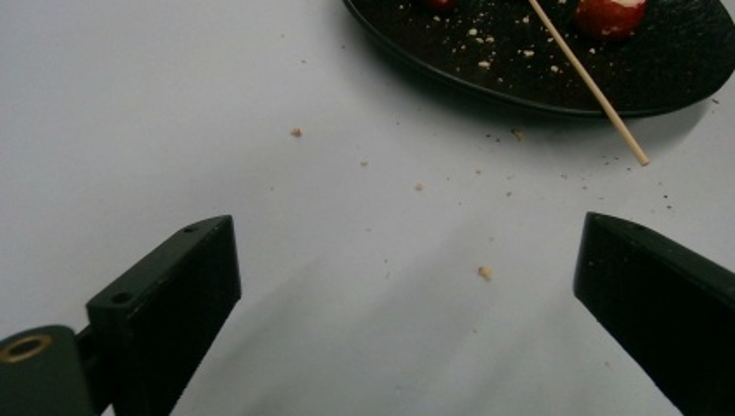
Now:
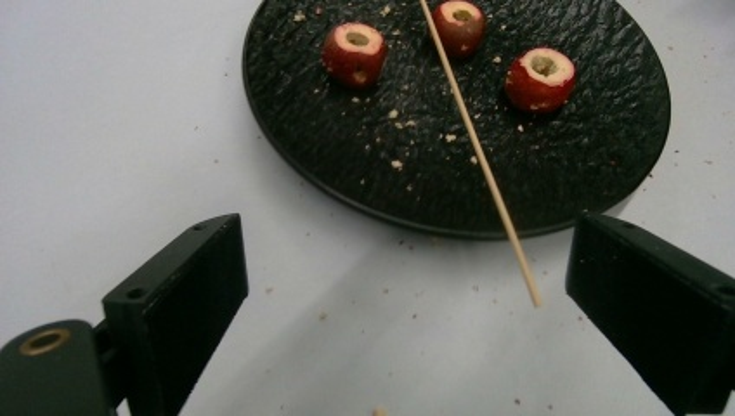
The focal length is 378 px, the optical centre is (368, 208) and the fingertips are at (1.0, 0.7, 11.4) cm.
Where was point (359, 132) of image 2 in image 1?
[444, 41]
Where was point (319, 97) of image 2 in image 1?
[404, 12]
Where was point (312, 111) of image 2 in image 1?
[400, 20]
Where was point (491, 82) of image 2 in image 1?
[559, 16]
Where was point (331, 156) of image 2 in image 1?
[423, 51]
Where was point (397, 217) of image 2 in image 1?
[495, 90]
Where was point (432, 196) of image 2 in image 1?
[522, 88]
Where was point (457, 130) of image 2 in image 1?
[533, 48]
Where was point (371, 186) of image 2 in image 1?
[466, 74]
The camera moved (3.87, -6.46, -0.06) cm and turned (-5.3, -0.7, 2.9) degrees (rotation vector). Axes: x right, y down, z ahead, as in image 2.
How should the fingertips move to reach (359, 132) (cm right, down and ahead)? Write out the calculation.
Same point in image 1: (444, 41)
Lens distortion: small
Corrected for the turn = (444, 41) rotated by (5.3, 0.7, -2.9) degrees = (443, -7)
Parallax in y = -7 - 132 = -139 px
Pixels from centre = -7 - 208 = -215 px
Depth = (focal length × move down - pixels from centre × move ahead) / parallax = (378 × (-6.46) - (-215) × (-0.06)) / (-139) = (-2441.88 - 12.9) / (-139) = -2454.78 / (-139) = 17.7 cm
Right of the camera = (x - centre x) × depth / focal length = (359 - 368) × 17.7 / 378 = -0.4 cm
Down from the camera = (y - centre y) × depth / focal length = (132 - 208) × 17.7 / 378 = -3.6 cm
From the fingertips = (right, down, depth) - fingertips = (-0.4, -3.6, 17.7) - (1.0, 0.7, 11.4) = (-1.4, -4.3, 6.3) cm
If I closed now, would that point be between the fingertips? no
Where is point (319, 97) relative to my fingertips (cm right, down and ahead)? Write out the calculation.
Same point in image 1: (404, 12)
Lens distortion: small
Corrected for the turn = (404, 12) rotated by (5.3, 0.7, -2.9) degrees = (399, -37)
Parallax in y = -37 - 97 = -134 px
Pixels from centre = -37 - 208 = -245 px
Depth = (focal length × move down - pixels from centre × move ahead) / parallax = (378 × (-6.46) - (-245) × (-0.06)) / (-134) = (-2441.88 - 14.7) / (-134) = -2456.58 / (-134) = 18.3 cm
Right of the camera = (x - centre x) × depth / focal length = (319 - 368) × 18.3 / 378 = -2.4 cm
Down from the camera = (y - centre y) × depth / focal length = (97 - 208) × 18.3 / 378 = -5.4 cm
From the fingertips = (right, down, depth) - fingertips = (-2.4, -5.4, 18.3) - (1.0, 0.7, 11.4) = (-3.4, -6.1, 6.9) cm
If I closed now, would that point be between the fingertips? no
